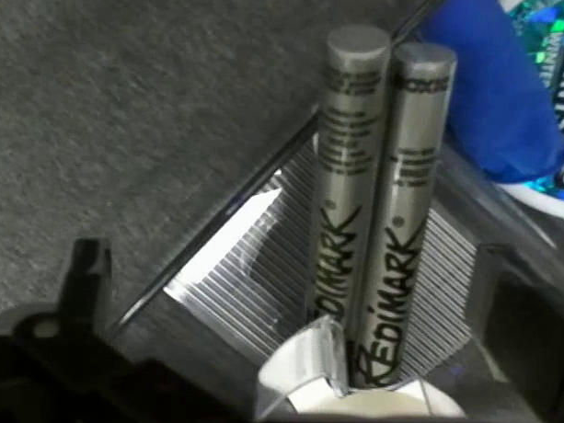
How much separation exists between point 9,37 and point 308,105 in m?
0.107

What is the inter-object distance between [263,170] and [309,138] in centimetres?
2.0

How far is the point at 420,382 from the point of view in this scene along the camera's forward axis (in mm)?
239

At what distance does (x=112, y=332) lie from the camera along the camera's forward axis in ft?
0.867

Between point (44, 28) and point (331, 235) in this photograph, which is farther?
point (44, 28)

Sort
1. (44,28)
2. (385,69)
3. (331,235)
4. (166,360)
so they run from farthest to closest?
1. (166,360)
2. (44,28)
3. (331,235)
4. (385,69)

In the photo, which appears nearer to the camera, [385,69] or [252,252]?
[385,69]

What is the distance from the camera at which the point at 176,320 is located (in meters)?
0.265

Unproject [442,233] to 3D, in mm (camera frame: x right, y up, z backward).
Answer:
(57, -8, -260)

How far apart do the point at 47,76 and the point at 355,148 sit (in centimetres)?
11.4

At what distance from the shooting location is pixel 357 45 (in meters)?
0.172

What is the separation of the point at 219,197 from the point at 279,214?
23 mm

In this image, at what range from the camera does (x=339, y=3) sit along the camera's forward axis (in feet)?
0.755

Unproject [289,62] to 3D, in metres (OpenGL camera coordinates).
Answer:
(0.002, 0.051, -0.235)

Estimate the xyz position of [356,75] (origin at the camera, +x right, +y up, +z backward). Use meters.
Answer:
(0.018, 0.034, -0.171)

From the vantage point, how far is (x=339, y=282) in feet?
0.693

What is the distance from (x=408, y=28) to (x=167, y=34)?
80mm

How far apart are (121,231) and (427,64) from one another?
126 millimetres

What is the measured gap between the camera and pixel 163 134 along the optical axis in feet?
0.783

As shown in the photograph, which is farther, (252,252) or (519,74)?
(252,252)

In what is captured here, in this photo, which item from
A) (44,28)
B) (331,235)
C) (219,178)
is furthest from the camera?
(219,178)

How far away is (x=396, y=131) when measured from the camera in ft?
0.636

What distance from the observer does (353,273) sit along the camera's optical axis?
0.210 m
